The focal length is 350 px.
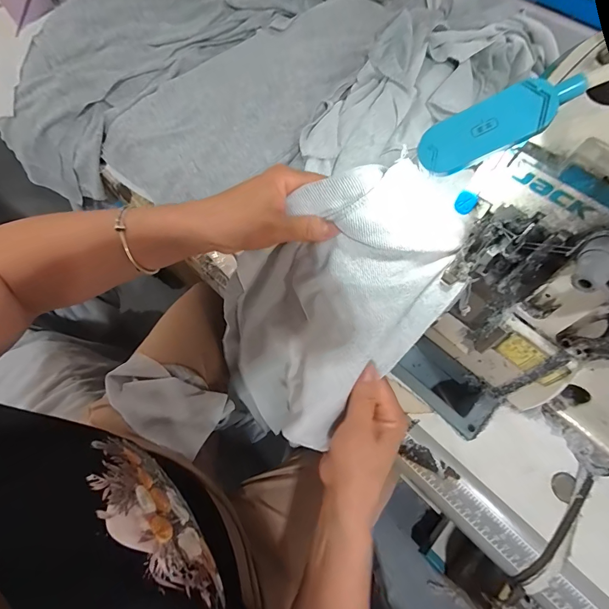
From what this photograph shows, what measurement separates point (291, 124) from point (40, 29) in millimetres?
437

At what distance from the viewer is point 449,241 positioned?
0.306 meters

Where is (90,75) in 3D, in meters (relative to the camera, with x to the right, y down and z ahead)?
(-0.320, -0.343, 0.531)

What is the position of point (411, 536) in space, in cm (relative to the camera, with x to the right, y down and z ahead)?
(29.0, 62.7, 95.9)

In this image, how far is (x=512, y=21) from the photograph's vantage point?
450 mm

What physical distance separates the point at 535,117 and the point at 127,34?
63.2 centimetres

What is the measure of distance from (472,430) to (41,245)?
1.387 ft

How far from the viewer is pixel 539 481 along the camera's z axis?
335 mm

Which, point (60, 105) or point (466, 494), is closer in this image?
point (466, 494)

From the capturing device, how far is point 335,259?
301 millimetres

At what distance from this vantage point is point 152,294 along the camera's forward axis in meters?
1.287

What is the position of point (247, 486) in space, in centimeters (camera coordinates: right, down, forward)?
(-8.3, 26.4, 51.5)

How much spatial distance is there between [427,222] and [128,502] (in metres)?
0.318

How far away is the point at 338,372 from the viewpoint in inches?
11.62

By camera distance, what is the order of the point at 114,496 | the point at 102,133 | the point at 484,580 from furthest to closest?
the point at 484,580 > the point at 102,133 > the point at 114,496

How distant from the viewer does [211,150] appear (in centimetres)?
46.9

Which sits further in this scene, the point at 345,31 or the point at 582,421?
the point at 345,31

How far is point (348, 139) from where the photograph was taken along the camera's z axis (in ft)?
1.445

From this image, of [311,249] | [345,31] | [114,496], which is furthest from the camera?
[345,31]

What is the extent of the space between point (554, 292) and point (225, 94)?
499 millimetres

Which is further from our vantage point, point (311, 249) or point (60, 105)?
point (60, 105)

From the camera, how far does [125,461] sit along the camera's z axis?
0.285 metres

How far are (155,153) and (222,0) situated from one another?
13.83 inches
